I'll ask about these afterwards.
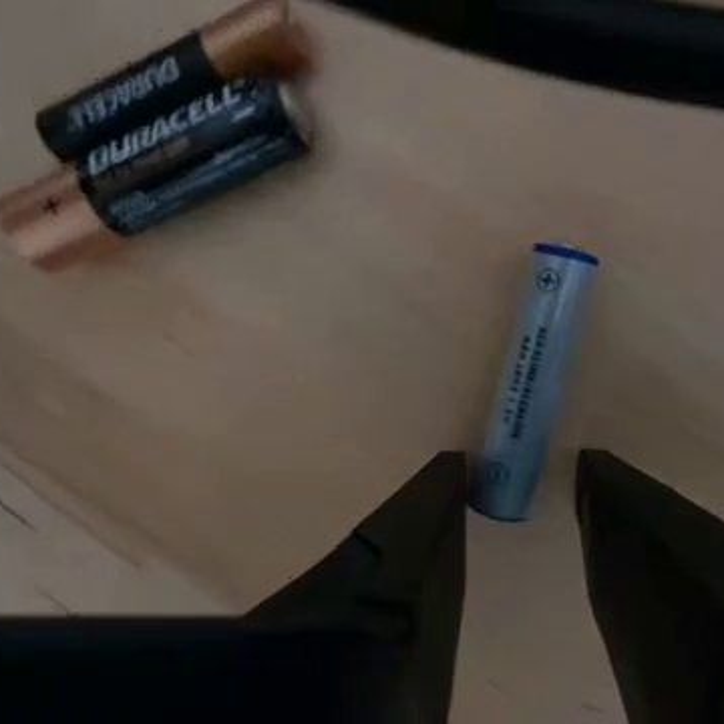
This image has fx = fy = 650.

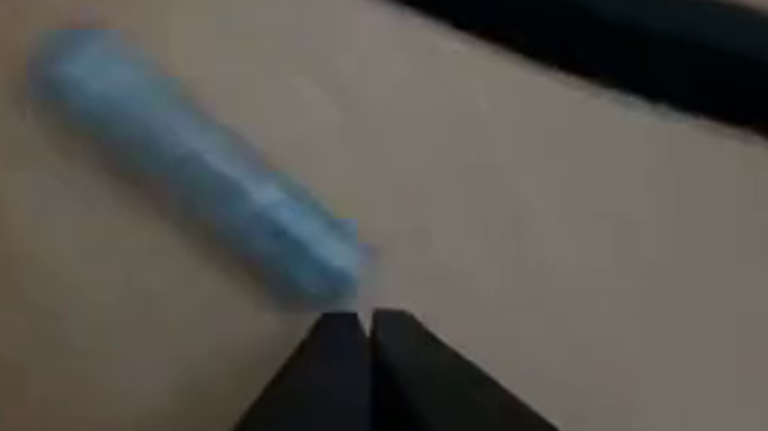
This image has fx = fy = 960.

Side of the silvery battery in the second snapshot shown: left.
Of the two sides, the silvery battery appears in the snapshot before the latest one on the right.
